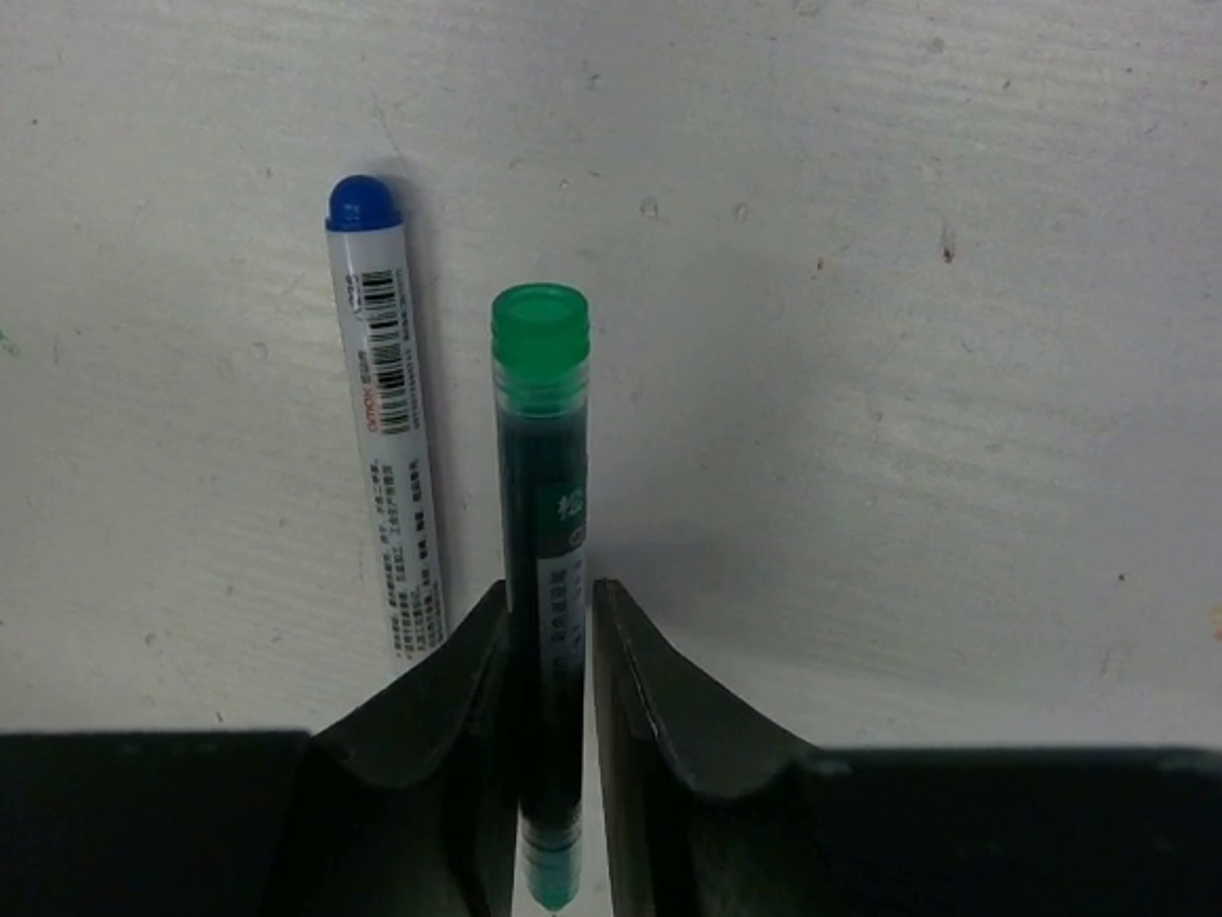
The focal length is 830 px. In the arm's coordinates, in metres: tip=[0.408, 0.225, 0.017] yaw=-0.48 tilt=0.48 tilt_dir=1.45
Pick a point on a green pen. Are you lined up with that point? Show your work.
Green pen: at (540, 321)
Spot straight below the gripper: (559, 542)
Gap right in the image: about 0.008 m, after correcting for the viewing angle (in raw pixels, the point is left of the landing spot)
Gap up in the image: about 0.057 m
Image right, in the arm's axes = (cos(yaw), sin(yaw)) = (cos(-0.48), sin(-0.48)) = (0.887, -0.462)
Image up, in the arm's axes = (-sin(yaw), cos(yaw)) = (0.462, 0.887)
Move = gap right * image right + gap up * image up = 0.008 * (0.887, -0.462) + 0.057 * (0.462, 0.887) = (0.033, 0.047) m
Goal = tip + move = (0.408, 0.225) + (0.033, 0.047) = (0.441, 0.272) m
Distance to move = sqrt(0.033^2 + 0.047^2) = 0.057 m
Lined up (within 0.02 m)? 0.057 >= 0.02, so no
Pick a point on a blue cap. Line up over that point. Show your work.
Blue cap: at (363, 205)
Spot straight below the gripper: (559, 542)
Gap right in the image: about -0.028 m
Gap up in the image: about 0.061 m
Image right, in the arm's axes = (cos(yaw), sin(yaw)) = (cos(-0.48), sin(-0.48)) = (0.887, -0.462)
Image up, in the arm's axes = (-sin(yaw), cos(yaw)) = (0.462, 0.887)
Move = gap right * image right + gap up * image up = -0.028 * (0.887, -0.462) + 0.061 * (0.462, 0.887) = (0.003, 0.067) m
Goal = tip + move = (0.408, 0.225) + (0.003, 0.067) = (0.411, 0.292) m
Distance to move = sqrt(0.003^2 + 0.067^2) = 0.067 m
Lined up to begin with (within 0.02 m)? 0.067 >= 0.02, so no
